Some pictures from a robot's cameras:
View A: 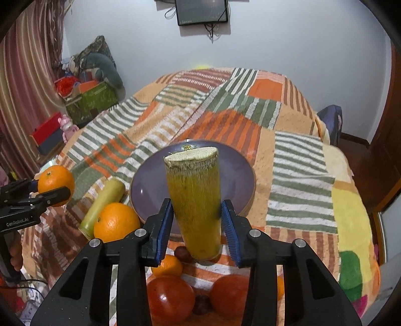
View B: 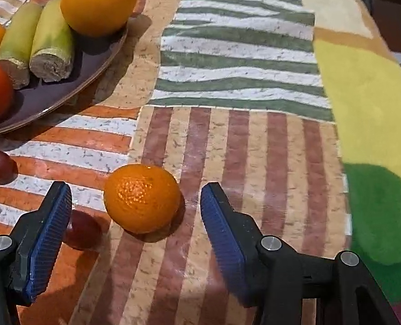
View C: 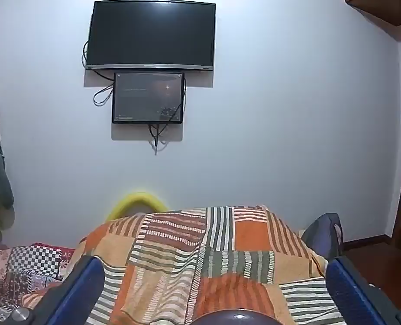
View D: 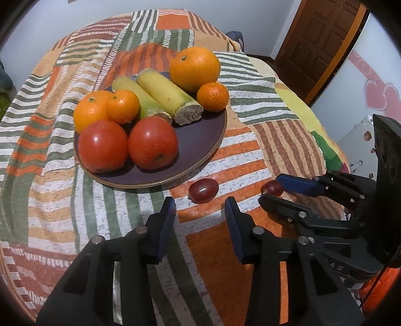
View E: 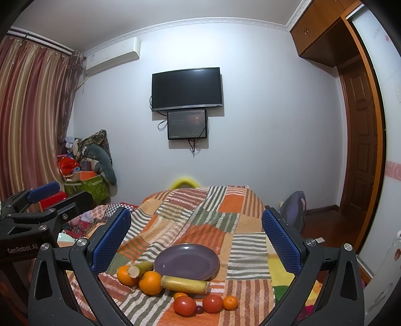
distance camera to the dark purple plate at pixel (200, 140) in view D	161 millimetres
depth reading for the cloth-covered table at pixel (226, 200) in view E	817 millimetres
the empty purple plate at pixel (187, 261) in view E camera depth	415 millimetres
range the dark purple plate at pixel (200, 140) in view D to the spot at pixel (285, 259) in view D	133 millimetres
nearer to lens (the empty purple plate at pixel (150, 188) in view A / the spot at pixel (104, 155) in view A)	The empty purple plate at pixel (150, 188) in view A
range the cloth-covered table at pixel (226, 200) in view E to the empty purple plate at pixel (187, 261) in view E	457 millimetres
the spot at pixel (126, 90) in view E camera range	1551 millimetres
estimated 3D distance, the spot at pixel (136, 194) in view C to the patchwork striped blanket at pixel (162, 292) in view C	1021 millimetres
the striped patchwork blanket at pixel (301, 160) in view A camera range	250 millimetres
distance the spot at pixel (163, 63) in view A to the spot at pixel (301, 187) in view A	1440 millimetres
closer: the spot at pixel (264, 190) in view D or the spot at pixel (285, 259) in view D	The spot at pixel (285, 259) in view D
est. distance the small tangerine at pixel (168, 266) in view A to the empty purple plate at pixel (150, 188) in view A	133 millimetres
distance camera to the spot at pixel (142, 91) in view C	1399 millimetres
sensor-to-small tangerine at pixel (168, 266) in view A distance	134 millimetres
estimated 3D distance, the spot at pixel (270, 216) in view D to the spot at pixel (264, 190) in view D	27 millimetres
